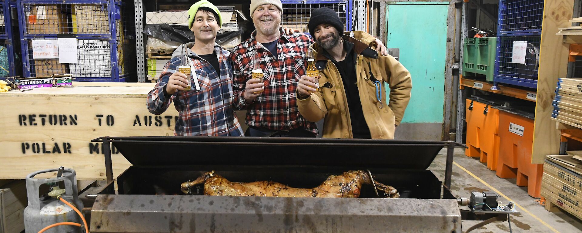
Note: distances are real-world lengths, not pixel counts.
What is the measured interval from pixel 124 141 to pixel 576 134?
12.3ft

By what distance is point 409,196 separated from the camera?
218 centimetres

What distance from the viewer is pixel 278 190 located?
2.07 m

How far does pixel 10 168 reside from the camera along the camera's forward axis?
3.09 meters

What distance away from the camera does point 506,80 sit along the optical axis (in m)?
4.81

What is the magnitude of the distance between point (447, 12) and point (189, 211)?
5607mm

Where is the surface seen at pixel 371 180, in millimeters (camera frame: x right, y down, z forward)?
(430, 346, 2109)

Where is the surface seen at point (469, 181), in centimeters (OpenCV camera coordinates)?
(218, 79, 480)

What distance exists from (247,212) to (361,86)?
1191 mm

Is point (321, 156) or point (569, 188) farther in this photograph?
point (569, 188)

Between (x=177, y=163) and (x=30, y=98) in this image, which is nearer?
(x=177, y=163)

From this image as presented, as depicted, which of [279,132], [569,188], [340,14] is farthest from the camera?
[340,14]

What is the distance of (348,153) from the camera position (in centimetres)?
210

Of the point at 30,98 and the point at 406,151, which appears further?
the point at 30,98

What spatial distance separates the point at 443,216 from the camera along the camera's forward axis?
5.36 feet

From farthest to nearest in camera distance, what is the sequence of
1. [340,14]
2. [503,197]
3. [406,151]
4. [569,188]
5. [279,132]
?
[340,14], [503,197], [569,188], [279,132], [406,151]

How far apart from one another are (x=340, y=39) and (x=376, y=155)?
844 millimetres

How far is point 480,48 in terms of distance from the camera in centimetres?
556

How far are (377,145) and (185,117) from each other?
4.11 ft

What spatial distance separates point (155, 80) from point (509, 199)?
4352 millimetres

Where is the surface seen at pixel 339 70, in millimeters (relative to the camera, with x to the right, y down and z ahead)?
(317, -299, 2545)

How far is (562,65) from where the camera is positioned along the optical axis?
11.6ft

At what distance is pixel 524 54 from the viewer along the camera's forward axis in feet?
14.6
